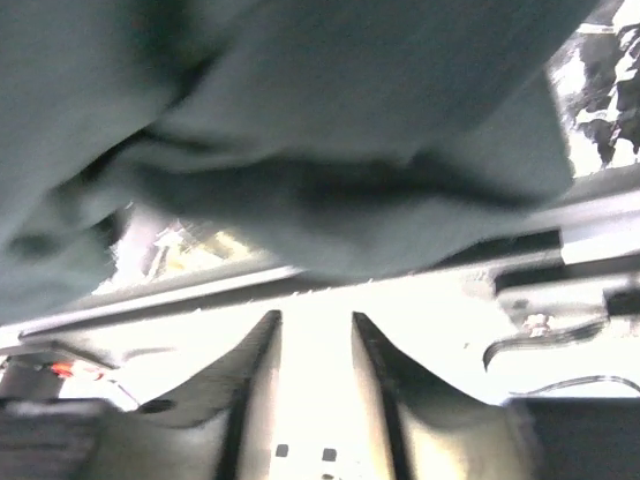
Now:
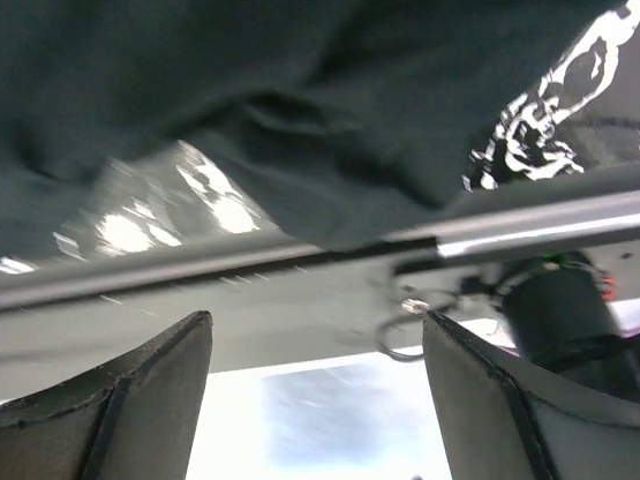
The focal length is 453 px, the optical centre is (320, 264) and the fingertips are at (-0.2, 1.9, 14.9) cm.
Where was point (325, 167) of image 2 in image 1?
[281, 198]
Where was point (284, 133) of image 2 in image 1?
[203, 171]
